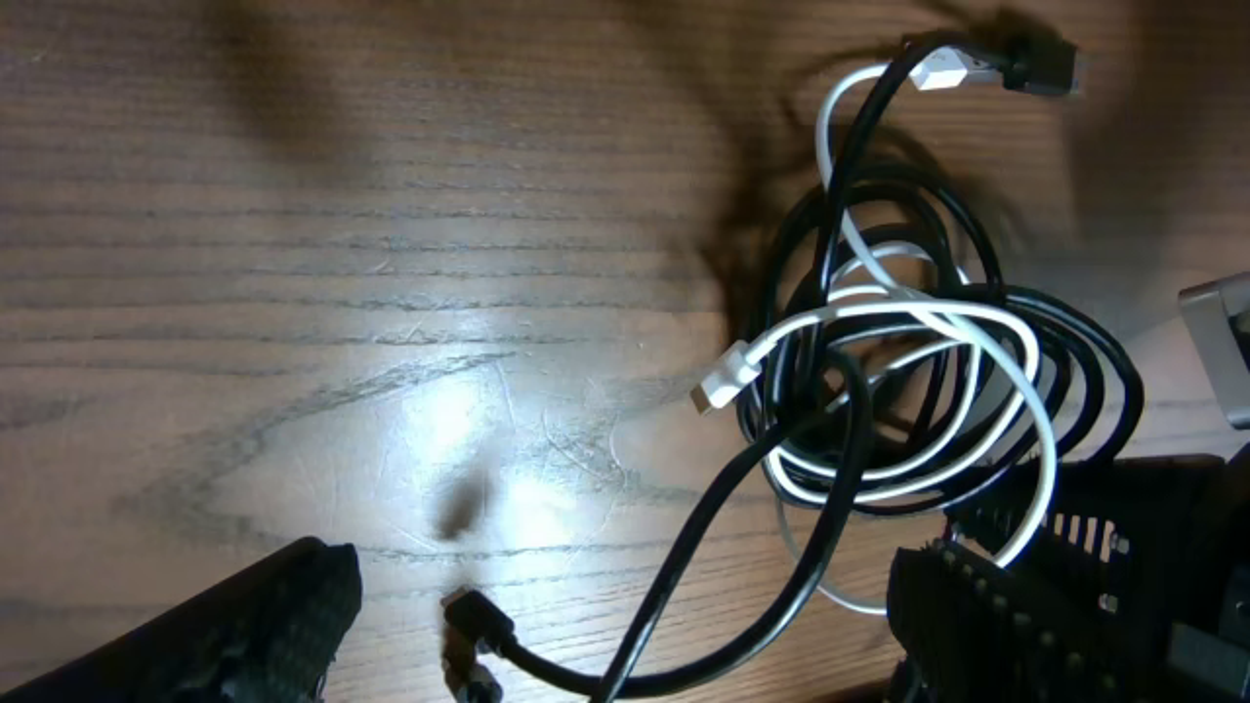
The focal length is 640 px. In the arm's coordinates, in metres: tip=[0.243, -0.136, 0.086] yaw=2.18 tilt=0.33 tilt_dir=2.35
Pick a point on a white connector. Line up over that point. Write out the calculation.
White connector: at (735, 372)
Going straight down, the gripper lands at: (513, 340)
Error right in the picture ≈ 0.058 m
Error up in the picture ≈ -0.006 m
Picture right, in the arm's axes = (cos(yaw), sin(yaw)) = (cos(2.18), sin(2.18)) = (-0.572, 0.820)
Picture up, in the arm's axes = (-sin(yaw), cos(yaw)) = (-0.820, -0.572)
Move = error right · picture right + error up · picture up = 0.058 · (-0.572, 0.820) + (-0.006) · (-0.820, -0.572) = (-0.028, 0.051) m
New position = tip + move = (0.243, -0.136) + (-0.028, 0.051) = (0.215, -0.085) m
Length of the move = √((-0.028)² + 0.051²) = 0.058 m
Lined up already (within 0.02 m)? 0.058 ≥ 0.02, so no
